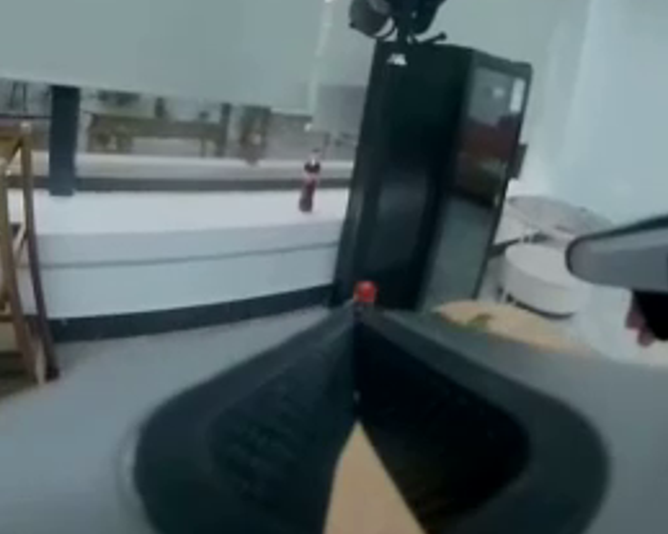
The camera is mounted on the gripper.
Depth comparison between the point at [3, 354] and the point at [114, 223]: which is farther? the point at [114, 223]
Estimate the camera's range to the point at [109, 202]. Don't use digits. one hundred thirteen centimetres
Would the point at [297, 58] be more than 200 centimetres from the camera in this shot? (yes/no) no
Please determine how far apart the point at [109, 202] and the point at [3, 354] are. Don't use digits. fifty-four centimetres
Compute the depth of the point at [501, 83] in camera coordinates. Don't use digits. ninety-nine centimetres
